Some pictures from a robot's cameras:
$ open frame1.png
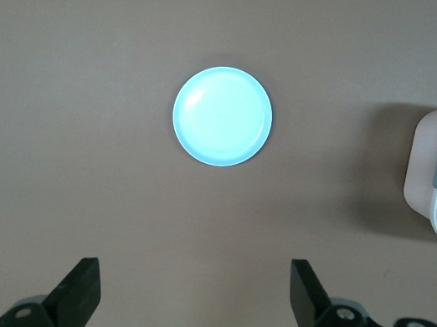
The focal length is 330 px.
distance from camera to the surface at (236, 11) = 59.5 cm
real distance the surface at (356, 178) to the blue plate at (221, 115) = 28.9 cm
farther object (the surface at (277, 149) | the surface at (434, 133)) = the surface at (277, 149)
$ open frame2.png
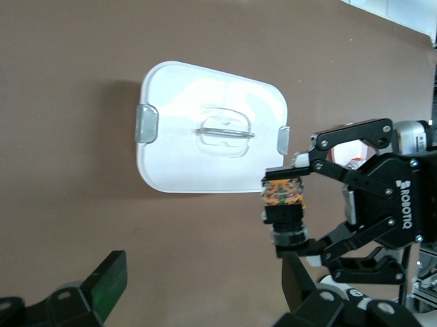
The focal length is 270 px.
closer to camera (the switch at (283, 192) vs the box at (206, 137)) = the switch
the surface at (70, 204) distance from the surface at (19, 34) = 33.1 cm
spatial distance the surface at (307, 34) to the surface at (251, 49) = 22.9 cm
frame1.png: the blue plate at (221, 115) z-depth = 61.7 cm
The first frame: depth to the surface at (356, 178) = 63.1 cm
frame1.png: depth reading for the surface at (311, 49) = 60.0 cm
